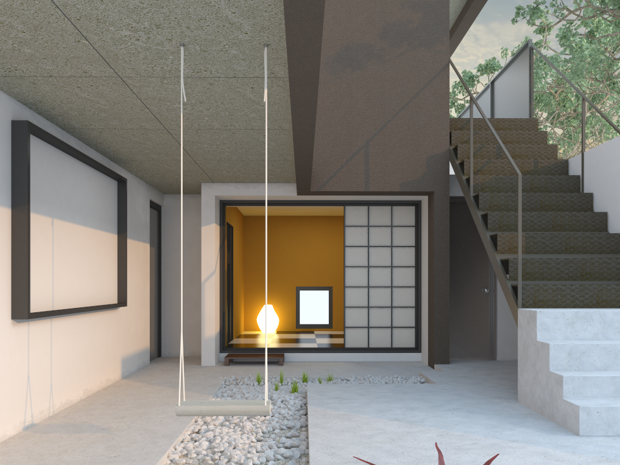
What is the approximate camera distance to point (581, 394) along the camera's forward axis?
3381 mm

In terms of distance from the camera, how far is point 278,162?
5400mm

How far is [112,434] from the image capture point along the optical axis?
340 cm

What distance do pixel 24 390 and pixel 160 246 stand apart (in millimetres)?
3776

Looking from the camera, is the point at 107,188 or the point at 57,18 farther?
the point at 107,188

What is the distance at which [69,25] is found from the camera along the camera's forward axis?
2.60 metres

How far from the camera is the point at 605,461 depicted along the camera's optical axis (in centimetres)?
269

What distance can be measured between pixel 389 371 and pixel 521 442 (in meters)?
2.89

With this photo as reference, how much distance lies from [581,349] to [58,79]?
374 centimetres

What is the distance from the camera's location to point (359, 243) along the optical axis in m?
6.94

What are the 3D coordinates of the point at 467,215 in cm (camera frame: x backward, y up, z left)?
(-662, 20, -193)

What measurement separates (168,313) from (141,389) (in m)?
2.35

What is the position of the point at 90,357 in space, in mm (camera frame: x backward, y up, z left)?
(-4659, -1101, 1936)

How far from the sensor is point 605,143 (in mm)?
5110

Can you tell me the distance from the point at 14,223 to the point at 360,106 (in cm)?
399

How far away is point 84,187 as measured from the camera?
4.62 meters

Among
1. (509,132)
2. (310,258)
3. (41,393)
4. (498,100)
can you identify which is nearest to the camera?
(41,393)

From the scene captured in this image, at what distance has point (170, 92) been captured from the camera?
3475 mm

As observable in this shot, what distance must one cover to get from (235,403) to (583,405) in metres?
2.13

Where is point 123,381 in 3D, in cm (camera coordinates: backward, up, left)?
(-529, -149, 188)

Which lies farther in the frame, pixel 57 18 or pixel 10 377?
pixel 10 377

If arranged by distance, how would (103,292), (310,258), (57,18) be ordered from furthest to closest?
1. (310,258)
2. (103,292)
3. (57,18)

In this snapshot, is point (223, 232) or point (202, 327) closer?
point (202, 327)
